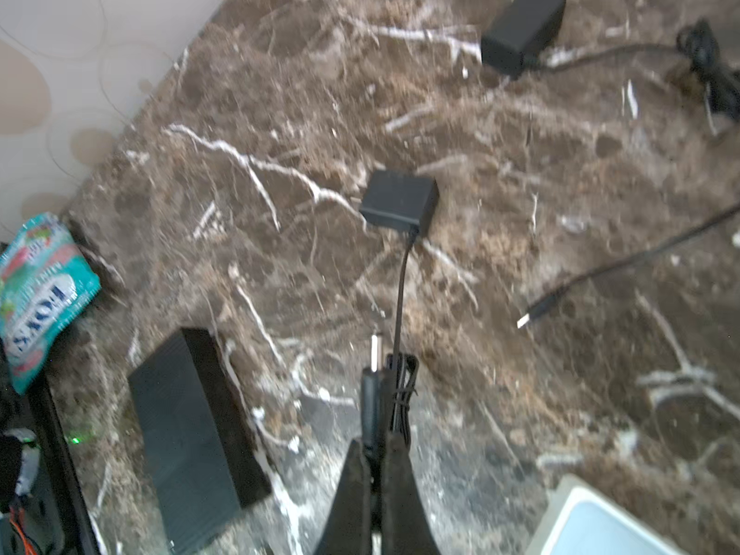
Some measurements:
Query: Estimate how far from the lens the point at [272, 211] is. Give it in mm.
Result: Roughly 291 mm.
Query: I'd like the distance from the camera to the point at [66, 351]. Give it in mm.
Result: Roughly 348 mm.
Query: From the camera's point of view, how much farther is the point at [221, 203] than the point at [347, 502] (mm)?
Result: Roughly 248 mm.
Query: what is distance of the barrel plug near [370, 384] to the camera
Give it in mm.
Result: Roughly 78 mm.
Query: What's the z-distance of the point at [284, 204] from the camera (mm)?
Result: Roughly 288 mm.
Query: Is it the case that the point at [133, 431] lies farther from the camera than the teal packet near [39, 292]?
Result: No.
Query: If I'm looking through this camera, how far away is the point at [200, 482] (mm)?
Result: Roughly 219 mm.
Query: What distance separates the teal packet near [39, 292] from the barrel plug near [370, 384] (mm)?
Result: Roughly 443 mm.
